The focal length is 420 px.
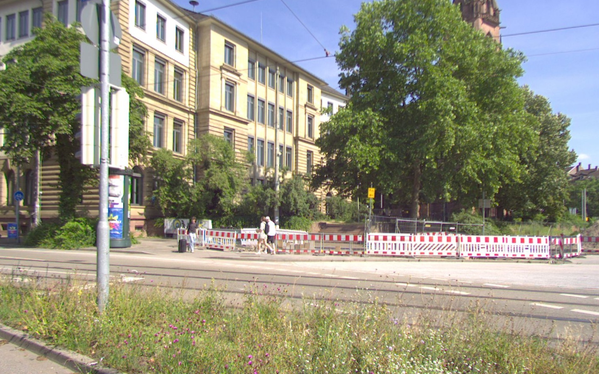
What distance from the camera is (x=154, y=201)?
34.8m

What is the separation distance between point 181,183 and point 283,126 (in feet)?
64.2

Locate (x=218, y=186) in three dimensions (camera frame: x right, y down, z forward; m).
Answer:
(-5.64, -0.06, 29.19)

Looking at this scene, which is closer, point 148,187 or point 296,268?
point 296,268

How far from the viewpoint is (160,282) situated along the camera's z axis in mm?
10125

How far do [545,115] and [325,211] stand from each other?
25.8 meters

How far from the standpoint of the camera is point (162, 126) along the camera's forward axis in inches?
1413

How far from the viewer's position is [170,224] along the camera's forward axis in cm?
3143

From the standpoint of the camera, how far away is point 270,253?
20.3m

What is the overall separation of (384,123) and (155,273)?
27.8 m

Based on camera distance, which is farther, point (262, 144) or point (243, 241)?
point (262, 144)

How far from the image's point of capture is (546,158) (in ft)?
129

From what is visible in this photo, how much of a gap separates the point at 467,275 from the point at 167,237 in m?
24.5

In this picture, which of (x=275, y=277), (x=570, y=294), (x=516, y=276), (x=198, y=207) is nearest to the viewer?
(x=570, y=294)

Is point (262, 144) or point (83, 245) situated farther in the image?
point (262, 144)

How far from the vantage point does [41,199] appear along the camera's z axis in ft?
108

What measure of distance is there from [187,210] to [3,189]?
16.7m

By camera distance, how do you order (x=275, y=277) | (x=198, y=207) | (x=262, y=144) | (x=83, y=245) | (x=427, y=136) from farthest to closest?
(x=262, y=144), (x=198, y=207), (x=427, y=136), (x=83, y=245), (x=275, y=277)

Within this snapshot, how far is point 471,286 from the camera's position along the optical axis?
10048 millimetres

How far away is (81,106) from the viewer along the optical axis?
5899mm

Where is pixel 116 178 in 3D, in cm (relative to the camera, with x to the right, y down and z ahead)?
(-1013, -46, 2329)

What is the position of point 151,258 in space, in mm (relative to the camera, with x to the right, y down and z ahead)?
(-6667, 3124, 18805)

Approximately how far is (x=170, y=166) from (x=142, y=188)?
3.16 metres
